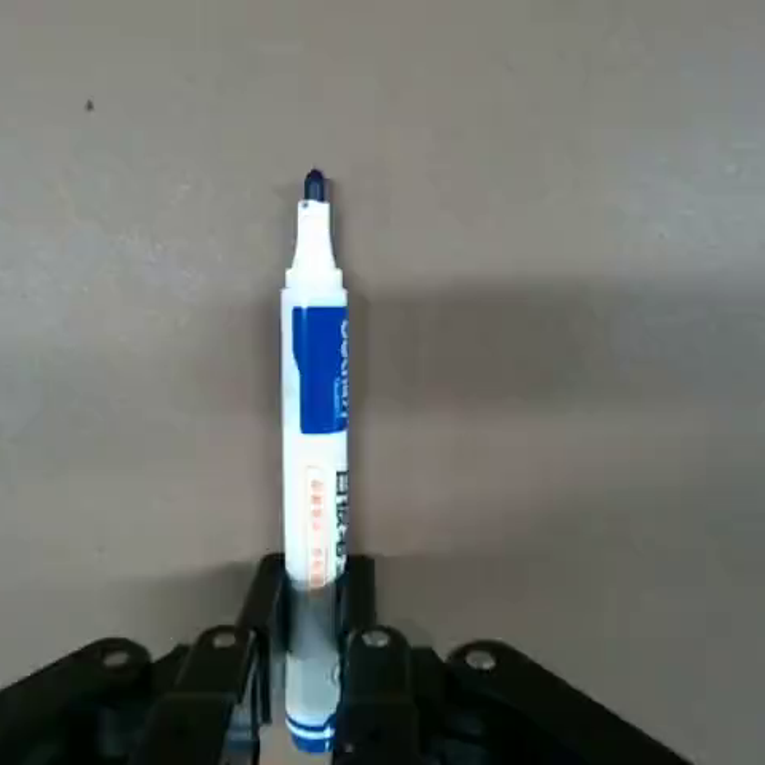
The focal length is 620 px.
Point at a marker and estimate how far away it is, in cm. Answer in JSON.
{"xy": [314, 325], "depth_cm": 13.1}
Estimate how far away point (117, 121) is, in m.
0.14
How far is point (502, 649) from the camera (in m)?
0.10
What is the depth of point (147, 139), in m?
0.14
